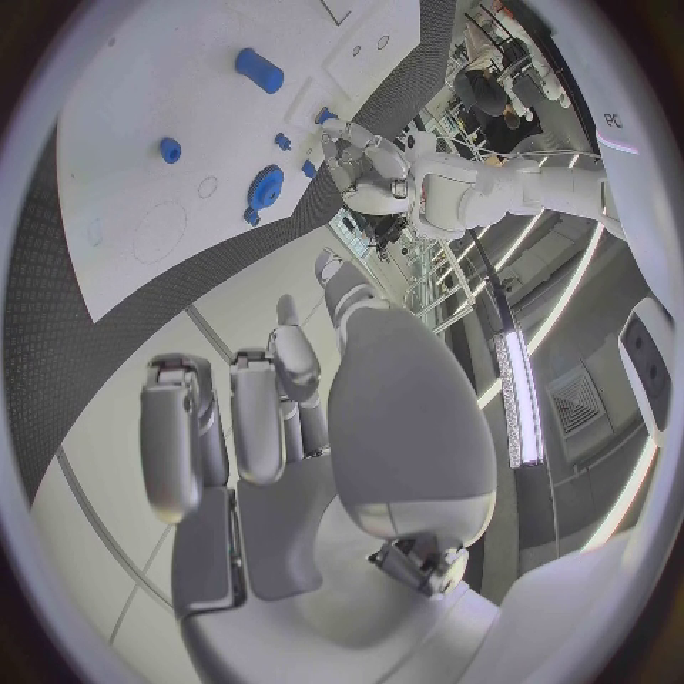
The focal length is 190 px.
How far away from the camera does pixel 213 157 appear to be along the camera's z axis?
0.13 m

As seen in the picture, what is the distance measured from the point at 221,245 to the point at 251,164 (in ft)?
0.41

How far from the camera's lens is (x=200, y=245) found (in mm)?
213

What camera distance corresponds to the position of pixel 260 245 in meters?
0.40

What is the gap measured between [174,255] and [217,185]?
0.282 ft

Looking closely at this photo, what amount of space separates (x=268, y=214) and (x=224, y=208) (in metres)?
0.13

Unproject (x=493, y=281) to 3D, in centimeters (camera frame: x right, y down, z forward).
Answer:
(61.0, -18.4, 57.5)

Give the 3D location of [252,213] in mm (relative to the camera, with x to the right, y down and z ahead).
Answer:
(-125, -156, 251)

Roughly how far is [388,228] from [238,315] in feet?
5.34

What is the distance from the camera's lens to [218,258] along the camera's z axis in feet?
0.93

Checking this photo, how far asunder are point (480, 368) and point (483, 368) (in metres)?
0.05

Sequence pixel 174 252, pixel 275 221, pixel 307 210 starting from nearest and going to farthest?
pixel 174 252 → pixel 275 221 → pixel 307 210

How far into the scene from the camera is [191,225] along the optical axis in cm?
17.3

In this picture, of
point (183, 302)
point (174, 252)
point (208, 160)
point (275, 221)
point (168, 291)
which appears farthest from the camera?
point (275, 221)

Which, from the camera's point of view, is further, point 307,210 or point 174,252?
point 307,210

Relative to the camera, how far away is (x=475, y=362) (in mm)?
2204

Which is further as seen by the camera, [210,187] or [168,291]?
[168,291]

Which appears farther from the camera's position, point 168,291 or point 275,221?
point 275,221

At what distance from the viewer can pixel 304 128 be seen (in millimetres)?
198

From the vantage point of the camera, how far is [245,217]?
0.831 feet

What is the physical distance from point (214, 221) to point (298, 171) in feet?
0.55

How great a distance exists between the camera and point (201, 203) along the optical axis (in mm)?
162

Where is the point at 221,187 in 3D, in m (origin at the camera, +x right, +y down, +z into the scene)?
(-0.132, -0.143, 0.172)
